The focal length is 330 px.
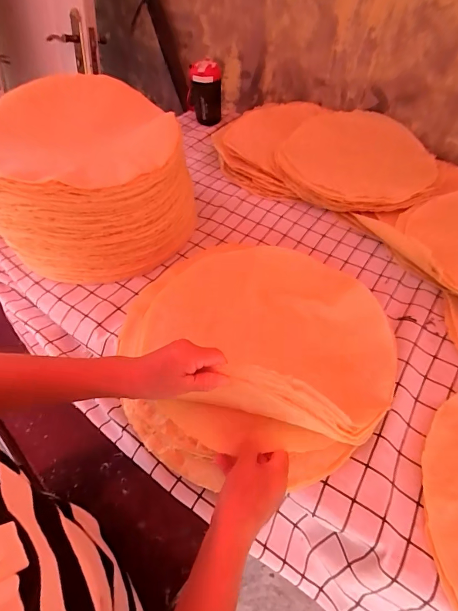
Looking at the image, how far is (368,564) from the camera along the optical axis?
0.374 meters

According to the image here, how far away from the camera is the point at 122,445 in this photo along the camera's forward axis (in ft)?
1.545

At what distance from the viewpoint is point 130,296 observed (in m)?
0.590

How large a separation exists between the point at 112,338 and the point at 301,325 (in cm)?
30.2

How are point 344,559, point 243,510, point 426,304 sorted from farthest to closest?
point 426,304 > point 344,559 > point 243,510

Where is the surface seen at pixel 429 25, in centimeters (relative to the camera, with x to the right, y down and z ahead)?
(43.7, -61.2, 68.9)

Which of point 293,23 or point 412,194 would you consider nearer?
point 412,194

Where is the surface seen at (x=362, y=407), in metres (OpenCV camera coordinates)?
(0.165, 0.126, 0.410)

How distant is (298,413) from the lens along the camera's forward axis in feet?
1.240

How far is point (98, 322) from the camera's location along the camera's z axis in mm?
555

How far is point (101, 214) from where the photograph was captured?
1.618ft

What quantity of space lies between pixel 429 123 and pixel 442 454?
2.566 feet

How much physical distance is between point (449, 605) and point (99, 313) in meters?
0.574

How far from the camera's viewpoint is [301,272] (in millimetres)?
564

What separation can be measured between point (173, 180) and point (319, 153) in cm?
42.5

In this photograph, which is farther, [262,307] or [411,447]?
[262,307]

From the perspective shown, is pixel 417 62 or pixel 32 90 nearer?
pixel 32 90

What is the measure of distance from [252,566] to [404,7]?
4.835 feet

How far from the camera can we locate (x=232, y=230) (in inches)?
27.63

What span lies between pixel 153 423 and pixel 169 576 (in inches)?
6.59

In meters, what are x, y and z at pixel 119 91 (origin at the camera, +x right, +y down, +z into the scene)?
(-0.214, -0.420, 0.634)

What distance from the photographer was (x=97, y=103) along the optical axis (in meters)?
0.631

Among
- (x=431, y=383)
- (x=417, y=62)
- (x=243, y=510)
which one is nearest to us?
(x=243, y=510)
